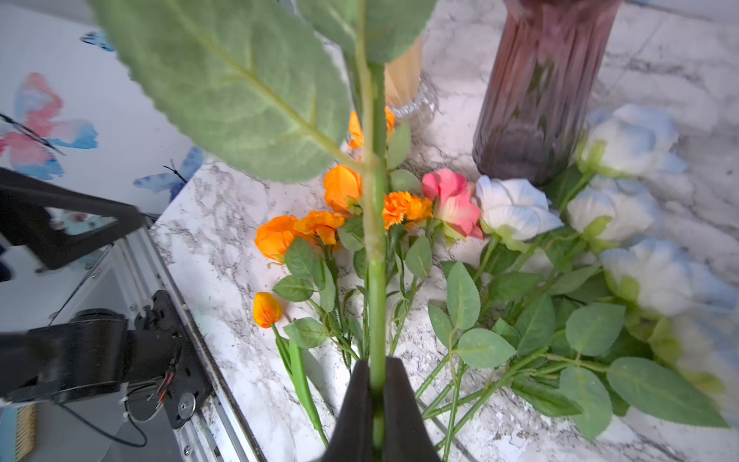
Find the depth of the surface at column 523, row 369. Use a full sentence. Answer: Measured from the camera, the surface at column 523, row 369 is 9.5 inches away.
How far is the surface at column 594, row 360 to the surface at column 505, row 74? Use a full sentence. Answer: From the surface at column 594, row 360 to the surface at column 505, row 74 it is 9.5 inches.
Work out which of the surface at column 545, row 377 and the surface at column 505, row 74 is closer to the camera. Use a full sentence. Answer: Comparing the surface at column 545, row 377 and the surface at column 505, row 74, the smaller distance from the camera belongs to the surface at column 505, row 74.
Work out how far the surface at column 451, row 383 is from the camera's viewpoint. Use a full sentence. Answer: From the viewpoint of this photo, the surface at column 451, row 383 is 10.2 inches away.
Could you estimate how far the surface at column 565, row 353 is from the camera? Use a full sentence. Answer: Along the camera's viewing axis, the surface at column 565, row 353 is 9.4 inches out.
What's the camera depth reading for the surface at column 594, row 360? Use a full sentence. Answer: Along the camera's viewing axis, the surface at column 594, row 360 is 8.9 inches out.
